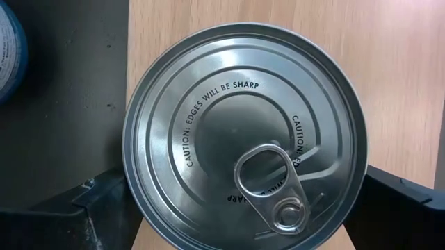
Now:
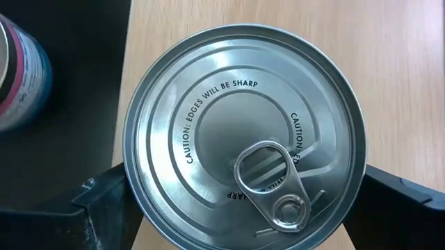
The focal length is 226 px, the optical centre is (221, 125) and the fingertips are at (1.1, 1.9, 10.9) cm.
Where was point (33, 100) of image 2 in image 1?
[10, 73]
